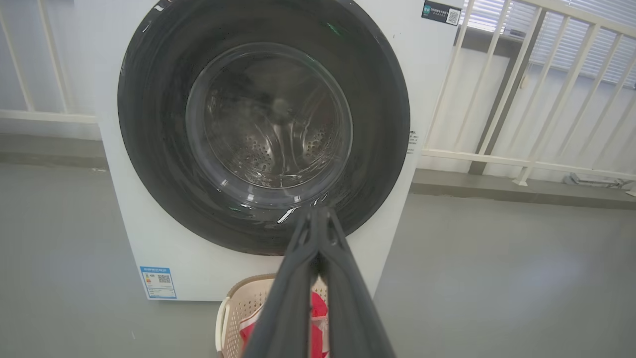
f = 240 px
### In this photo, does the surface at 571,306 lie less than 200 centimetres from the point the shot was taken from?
Yes.

